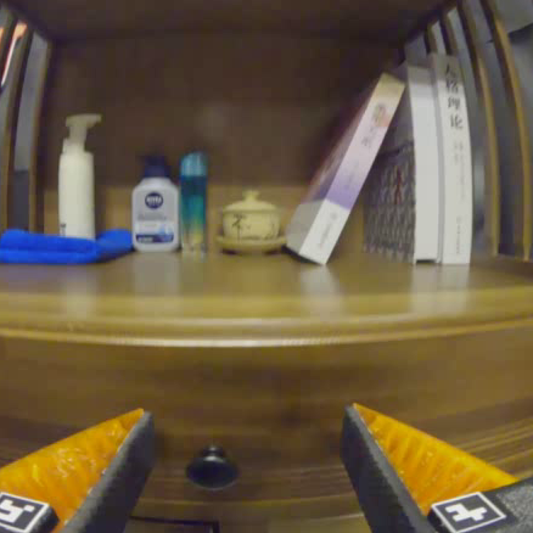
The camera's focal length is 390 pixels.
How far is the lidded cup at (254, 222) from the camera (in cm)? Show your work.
Physical size ≈ 7.7 cm
Opposite edges: (222, 222), (282, 222)
Size in pixels = 282 - 222 = 60 px
Depth = focal length * physical size / size in pixels = 390 * 7.7 / 60 = 50.0 cm
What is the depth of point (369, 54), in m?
0.532
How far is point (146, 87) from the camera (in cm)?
53.1
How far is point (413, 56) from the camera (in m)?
0.486
